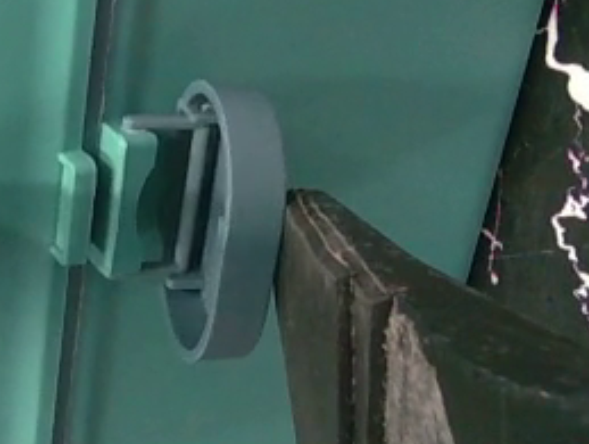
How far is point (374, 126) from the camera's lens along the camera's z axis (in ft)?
0.66

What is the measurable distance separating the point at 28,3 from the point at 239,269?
0.05 m

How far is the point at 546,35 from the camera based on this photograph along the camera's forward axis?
0.23 meters

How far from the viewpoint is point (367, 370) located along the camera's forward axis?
0.10 meters

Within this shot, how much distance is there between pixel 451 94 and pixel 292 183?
48mm

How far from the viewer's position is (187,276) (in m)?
0.16

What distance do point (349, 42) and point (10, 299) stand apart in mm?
84

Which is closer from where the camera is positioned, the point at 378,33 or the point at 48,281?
the point at 48,281

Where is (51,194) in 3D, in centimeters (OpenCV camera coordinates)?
(-4.2, -0.4, 15.1)

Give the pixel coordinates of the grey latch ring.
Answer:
(226,222)

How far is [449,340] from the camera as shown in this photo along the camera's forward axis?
87 millimetres

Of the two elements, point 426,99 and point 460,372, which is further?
point 426,99

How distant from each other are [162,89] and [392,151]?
0.07 m

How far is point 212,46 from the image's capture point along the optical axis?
15.9 cm

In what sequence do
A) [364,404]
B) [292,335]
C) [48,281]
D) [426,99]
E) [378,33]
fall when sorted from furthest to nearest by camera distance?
[426,99], [378,33], [48,281], [292,335], [364,404]

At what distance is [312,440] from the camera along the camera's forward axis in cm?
12.3

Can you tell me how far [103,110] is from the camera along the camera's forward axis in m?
0.15

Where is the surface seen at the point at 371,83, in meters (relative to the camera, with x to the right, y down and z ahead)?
(0.016, -0.030, 0.194)
